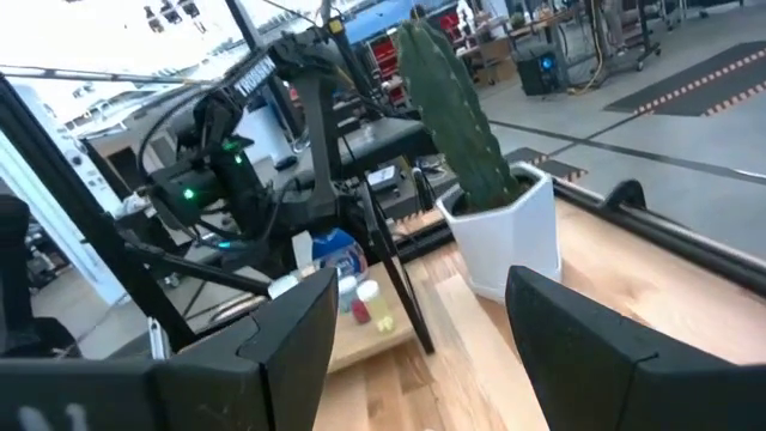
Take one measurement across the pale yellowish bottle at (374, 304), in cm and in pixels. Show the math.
Physical span ≈ 6.9 cm
Edge pixels: (363, 282), (388, 331)
Span in pixels = √((388 − 363)² + (331 − 282)²) = 55 px
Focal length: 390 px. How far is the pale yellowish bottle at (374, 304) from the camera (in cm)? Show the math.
Depth = focal length × physical span / span in pixels = 390 × 6.9 / 55 = 48.9 cm
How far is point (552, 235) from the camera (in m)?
0.47
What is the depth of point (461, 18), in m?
5.27
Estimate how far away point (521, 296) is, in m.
0.09
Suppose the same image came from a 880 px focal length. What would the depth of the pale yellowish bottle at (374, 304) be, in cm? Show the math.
Depth = focal length × physical span / span in pixels = 880 × 6.9 / 55 = 110.4 cm
